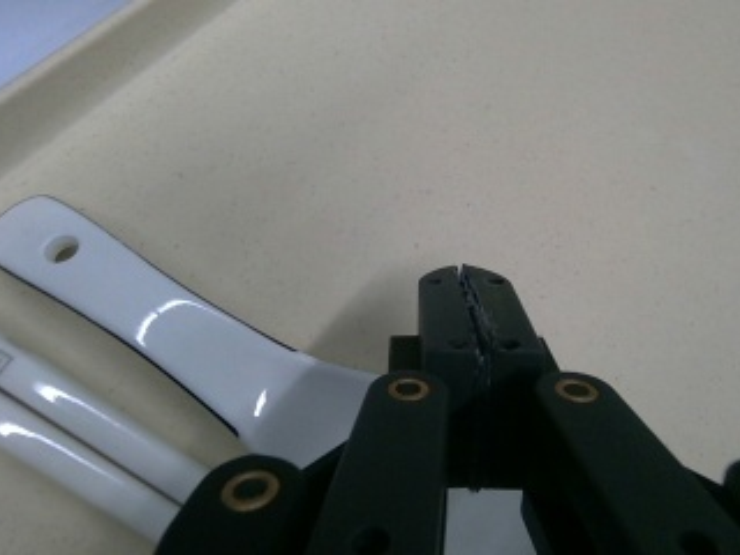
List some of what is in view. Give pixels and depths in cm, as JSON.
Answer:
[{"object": "white ceramic spoon", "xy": [158, 336], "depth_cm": 11.3}, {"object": "beige tray", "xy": [676, 174], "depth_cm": 14.9}]

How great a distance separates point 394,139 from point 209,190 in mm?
51

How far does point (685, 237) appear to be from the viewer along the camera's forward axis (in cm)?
14.1

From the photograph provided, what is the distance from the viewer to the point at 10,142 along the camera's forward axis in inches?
4.71

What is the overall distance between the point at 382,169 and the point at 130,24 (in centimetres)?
7.1

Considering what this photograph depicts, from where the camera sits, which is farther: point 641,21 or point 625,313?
point 641,21

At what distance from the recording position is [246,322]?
0.12 metres

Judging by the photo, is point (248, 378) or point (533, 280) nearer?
point (248, 378)

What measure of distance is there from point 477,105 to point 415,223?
1.79 inches

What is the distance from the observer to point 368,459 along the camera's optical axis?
58mm

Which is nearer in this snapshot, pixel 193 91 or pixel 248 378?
pixel 248 378

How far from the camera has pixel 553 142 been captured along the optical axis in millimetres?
147

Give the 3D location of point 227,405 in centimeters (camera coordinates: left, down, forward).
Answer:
(3.0, 2.7, 10.9)

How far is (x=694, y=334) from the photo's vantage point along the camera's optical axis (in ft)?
0.43

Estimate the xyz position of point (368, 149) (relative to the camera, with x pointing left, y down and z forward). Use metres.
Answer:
(0.000, -0.035, 0.138)

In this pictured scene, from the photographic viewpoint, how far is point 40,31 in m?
0.14

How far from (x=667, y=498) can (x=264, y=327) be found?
0.290 feet

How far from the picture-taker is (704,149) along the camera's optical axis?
0.15 meters
